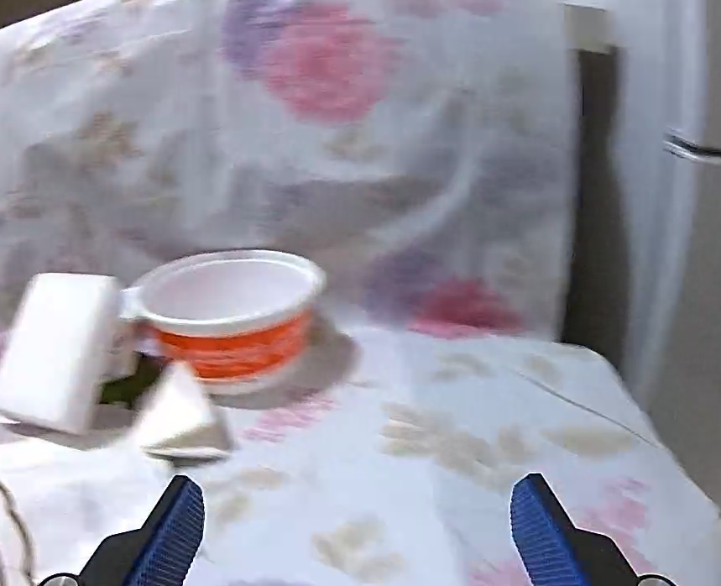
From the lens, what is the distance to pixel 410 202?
42.7cm

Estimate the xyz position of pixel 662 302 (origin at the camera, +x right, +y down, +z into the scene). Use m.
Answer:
(0.317, 0.002, 0.479)

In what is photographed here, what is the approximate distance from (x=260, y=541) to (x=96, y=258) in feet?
1.019

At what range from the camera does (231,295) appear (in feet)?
1.447

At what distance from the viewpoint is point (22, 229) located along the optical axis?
0.401 meters

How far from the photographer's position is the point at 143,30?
0.384 m

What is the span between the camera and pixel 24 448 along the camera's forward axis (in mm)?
254

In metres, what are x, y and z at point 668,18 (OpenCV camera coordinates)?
(0.291, -0.272, 0.381)

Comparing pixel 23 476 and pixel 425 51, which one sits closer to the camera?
pixel 23 476

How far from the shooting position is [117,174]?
1.322ft

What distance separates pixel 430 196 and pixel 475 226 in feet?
0.153

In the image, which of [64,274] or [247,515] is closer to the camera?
[247,515]

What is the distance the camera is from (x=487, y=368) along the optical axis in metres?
0.382

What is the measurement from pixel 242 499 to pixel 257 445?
49mm

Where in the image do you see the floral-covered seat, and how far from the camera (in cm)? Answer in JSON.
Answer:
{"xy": [434, 452], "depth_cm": 30.4}

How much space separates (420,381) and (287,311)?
112 mm

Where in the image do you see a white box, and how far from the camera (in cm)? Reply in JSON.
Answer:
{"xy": [56, 360], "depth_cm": 27.9}

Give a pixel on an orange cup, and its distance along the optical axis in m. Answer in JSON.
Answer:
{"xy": [232, 327], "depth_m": 0.332}

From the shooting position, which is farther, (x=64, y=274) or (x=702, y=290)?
(x=702, y=290)

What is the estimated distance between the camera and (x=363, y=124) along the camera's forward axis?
41.0 centimetres
